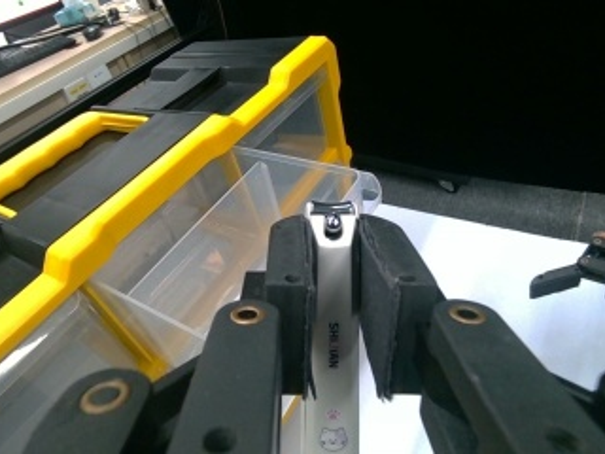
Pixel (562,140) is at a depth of 126.7 cm.
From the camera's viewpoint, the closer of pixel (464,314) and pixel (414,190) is pixel (464,314).
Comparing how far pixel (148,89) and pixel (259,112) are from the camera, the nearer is pixel (259,112).
